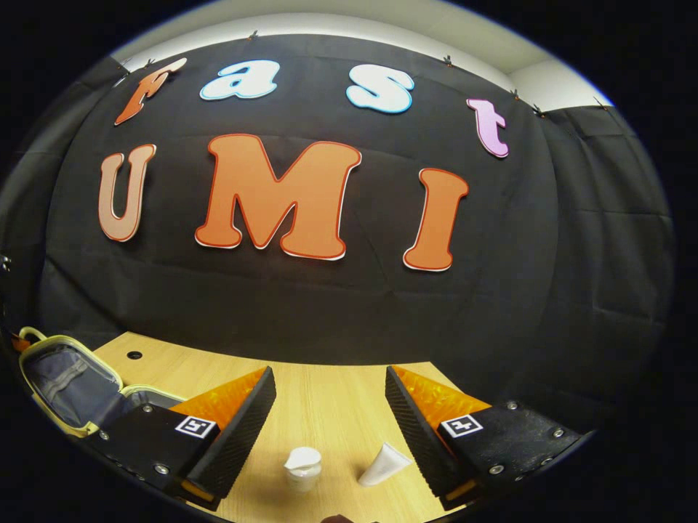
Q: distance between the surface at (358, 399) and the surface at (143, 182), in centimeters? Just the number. 82.0
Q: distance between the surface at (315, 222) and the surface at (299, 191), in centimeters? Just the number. 8.6
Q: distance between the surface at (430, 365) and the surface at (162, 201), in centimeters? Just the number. 94.8
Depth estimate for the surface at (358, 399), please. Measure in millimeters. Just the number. 487
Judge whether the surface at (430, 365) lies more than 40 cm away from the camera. yep
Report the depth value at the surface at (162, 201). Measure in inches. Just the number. 16.1
